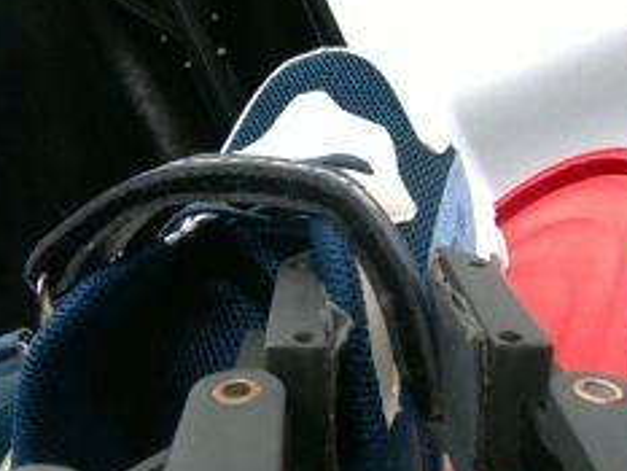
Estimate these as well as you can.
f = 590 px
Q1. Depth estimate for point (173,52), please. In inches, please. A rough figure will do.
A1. 60 inches.

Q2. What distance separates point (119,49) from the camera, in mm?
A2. That's 1417 millimeters.

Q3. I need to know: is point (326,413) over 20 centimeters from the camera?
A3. no

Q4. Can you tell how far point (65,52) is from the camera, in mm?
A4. The camera is 1325 millimeters from point (65,52).

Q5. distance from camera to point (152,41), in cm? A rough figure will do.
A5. Estimated at 148 centimeters.

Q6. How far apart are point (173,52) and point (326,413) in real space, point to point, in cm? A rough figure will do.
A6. 157 centimeters or so.

